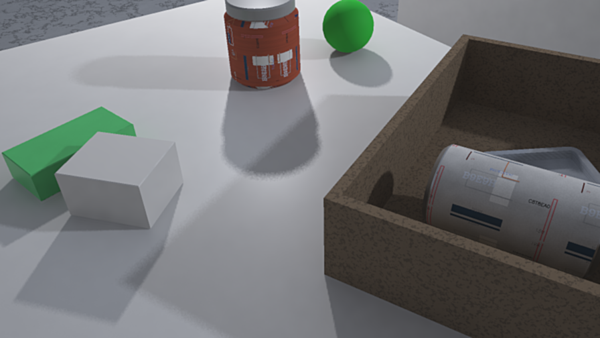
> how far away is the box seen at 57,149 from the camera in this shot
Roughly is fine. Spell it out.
forty-nine centimetres
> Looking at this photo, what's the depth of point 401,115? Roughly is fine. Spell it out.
forty-three centimetres
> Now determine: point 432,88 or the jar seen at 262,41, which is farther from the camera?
the jar seen at 262,41
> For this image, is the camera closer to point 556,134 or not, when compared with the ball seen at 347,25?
yes
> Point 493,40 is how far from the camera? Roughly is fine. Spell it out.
fifty-four centimetres
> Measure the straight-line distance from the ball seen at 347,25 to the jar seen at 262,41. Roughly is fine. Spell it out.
thirteen centimetres
